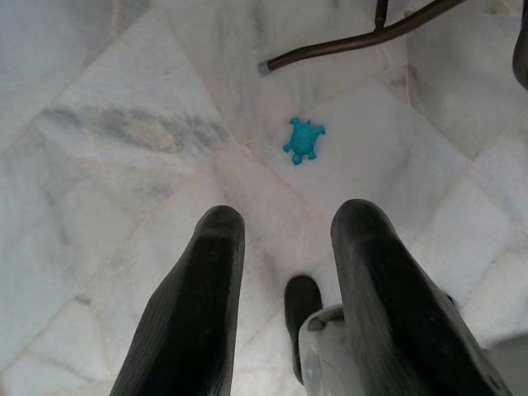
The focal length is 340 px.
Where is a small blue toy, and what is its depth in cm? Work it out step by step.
Location: (305, 135)
Edges: (298, 164), (309, 120)
Span in the image = sqrt((309 - 298)**2 + (164 - 120)**2) = 45 px
Actual span ~ 9.0 cm
Distance from the camera = focal length * actual span / span in the image = 340 * 9.0 / 45 = 68.0 cm
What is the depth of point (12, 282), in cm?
62.9
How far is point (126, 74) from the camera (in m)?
0.683
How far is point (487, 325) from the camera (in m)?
0.644
